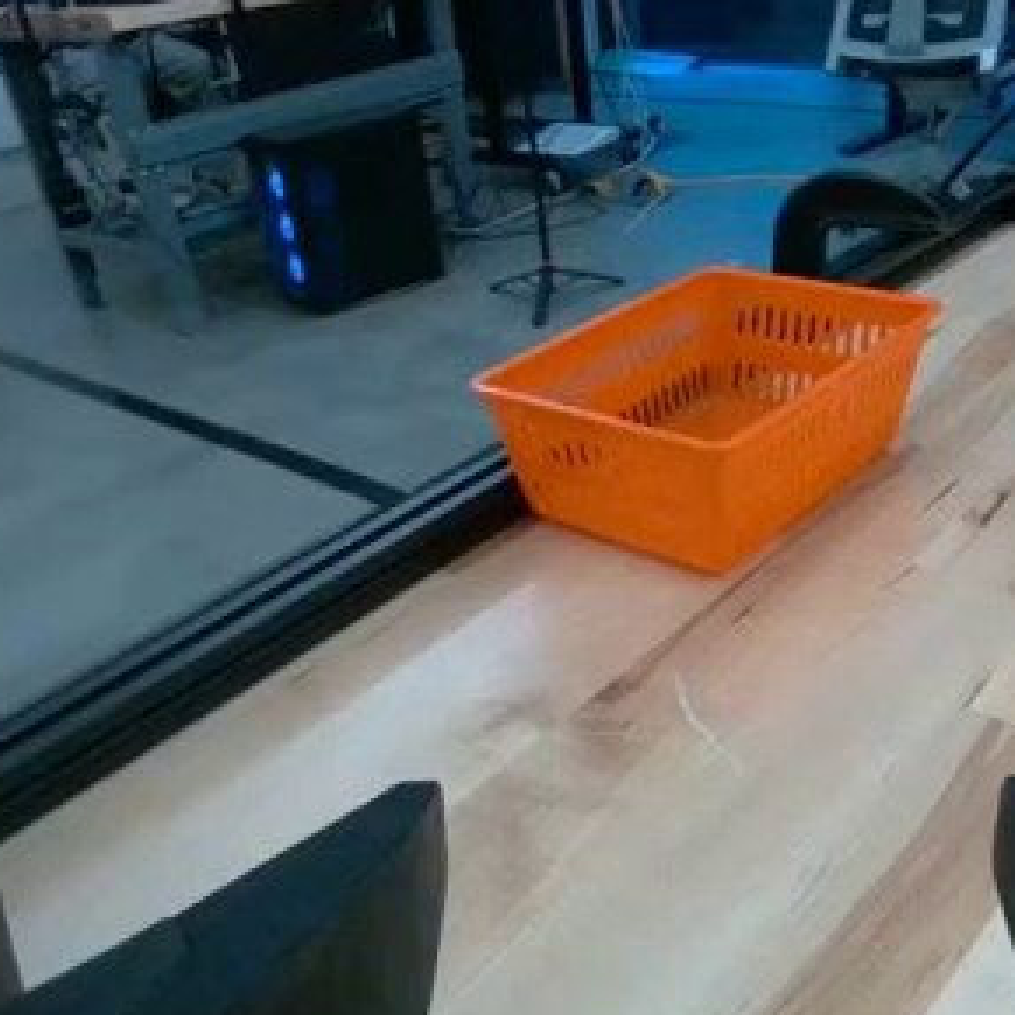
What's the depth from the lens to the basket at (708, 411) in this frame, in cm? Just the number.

49.2

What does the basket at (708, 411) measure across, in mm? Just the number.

167

